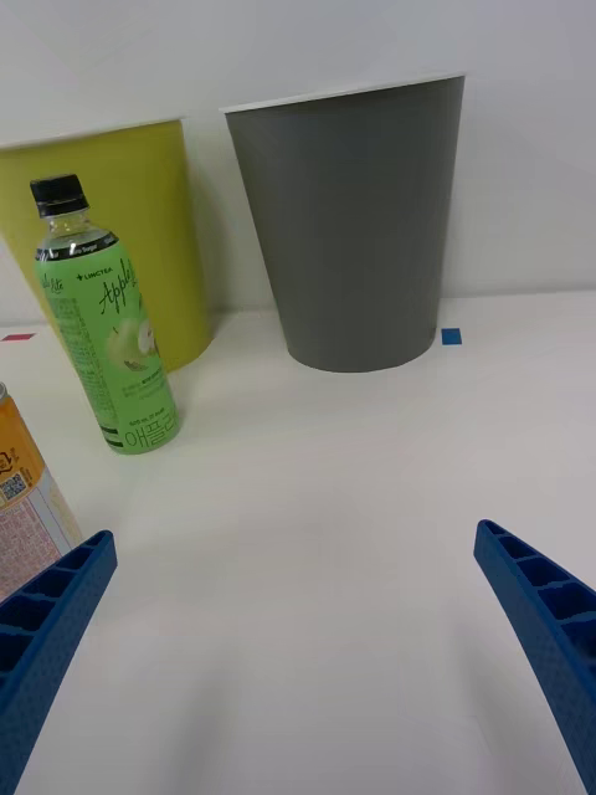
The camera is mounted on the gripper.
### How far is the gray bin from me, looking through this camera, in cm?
37.9 cm

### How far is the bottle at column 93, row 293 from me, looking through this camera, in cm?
32.2 cm

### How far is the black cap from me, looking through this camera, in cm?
30.6 cm

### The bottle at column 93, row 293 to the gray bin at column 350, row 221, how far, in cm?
19.8 cm

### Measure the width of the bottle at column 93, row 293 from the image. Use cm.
5.8 cm

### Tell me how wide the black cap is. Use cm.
2.8 cm

